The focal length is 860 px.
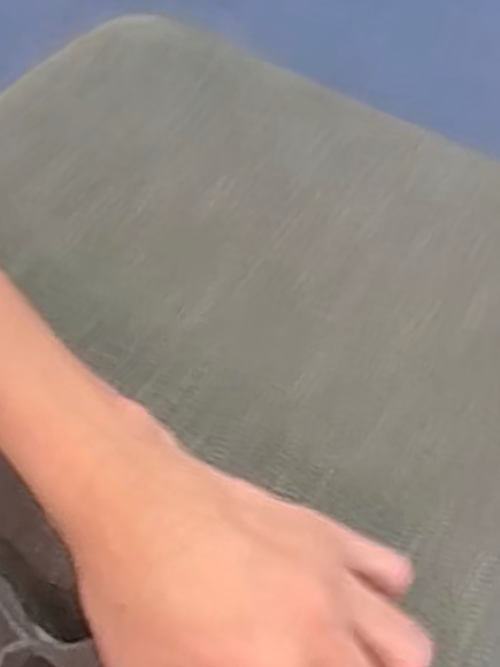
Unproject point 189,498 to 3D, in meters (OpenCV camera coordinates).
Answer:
(-0.023, 0.062, 0.324)

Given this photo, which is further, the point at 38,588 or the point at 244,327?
the point at 244,327

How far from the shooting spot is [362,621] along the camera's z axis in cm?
32.5

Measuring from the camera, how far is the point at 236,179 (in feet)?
1.675

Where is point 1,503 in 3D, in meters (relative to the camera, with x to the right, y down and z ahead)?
(-0.115, 0.079, 0.398)

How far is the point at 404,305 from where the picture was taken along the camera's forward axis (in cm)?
46.0

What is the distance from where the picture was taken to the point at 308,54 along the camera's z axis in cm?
72.4

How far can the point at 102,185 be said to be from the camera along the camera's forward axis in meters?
0.499

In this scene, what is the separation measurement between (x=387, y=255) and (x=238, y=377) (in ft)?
0.380

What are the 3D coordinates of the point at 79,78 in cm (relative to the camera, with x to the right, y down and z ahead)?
(-10.9, -16.2, 54.3)

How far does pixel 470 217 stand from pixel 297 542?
0.245 meters

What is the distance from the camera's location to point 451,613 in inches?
14.44

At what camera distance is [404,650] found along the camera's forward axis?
32.8 cm

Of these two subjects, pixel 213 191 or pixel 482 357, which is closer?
pixel 482 357

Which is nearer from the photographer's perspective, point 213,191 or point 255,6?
point 213,191

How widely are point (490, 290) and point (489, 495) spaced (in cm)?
11.8

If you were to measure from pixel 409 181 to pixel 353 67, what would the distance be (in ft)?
0.812

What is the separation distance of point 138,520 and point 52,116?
303mm

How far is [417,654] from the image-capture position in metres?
0.329

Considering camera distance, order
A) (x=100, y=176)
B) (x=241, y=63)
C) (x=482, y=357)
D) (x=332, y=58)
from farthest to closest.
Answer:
(x=332, y=58) → (x=241, y=63) → (x=100, y=176) → (x=482, y=357)

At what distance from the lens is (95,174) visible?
0.503 meters

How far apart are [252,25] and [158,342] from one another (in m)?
0.396

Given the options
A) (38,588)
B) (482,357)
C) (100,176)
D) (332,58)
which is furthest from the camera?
(332,58)
